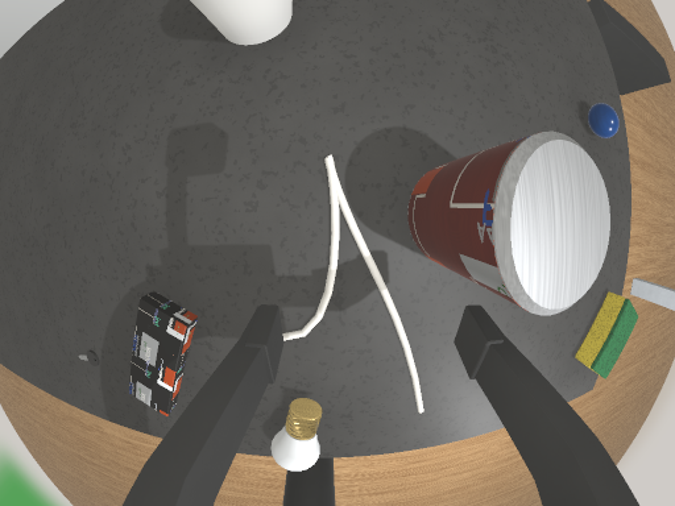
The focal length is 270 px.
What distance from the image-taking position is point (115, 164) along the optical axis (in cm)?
16.7

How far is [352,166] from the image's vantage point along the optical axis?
177mm

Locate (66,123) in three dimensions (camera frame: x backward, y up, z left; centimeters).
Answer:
(-15.4, 13.1, 27.3)

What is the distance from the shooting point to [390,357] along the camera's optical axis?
20.1 centimetres

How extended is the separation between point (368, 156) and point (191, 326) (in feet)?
0.586

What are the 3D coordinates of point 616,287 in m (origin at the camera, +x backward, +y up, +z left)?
(-0.207, -0.043, -0.342)

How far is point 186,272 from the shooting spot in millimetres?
184

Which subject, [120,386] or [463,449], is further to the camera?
[463,449]

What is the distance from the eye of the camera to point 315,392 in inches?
8.03

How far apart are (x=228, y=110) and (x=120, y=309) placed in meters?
0.193

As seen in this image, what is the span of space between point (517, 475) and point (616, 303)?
224.7 centimetres

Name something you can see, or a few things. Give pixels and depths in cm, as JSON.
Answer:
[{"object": "bulb", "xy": [298, 436], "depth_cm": 17.4}, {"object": "sponge", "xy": [608, 335], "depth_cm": 18.3}, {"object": "ball", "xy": [603, 120], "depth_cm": 14.9}, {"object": "box", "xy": [160, 351], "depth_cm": 17.1}, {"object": "can", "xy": [517, 220], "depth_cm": 7.5}, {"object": "key", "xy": [91, 357], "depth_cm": 19.0}]

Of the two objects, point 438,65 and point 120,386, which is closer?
point 438,65

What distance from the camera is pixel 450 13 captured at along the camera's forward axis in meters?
0.157

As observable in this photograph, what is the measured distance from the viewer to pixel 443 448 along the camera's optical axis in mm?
1131

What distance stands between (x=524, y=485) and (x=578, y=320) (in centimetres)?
259.1

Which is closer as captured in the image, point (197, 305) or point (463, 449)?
point (197, 305)

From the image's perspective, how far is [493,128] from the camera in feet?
0.576
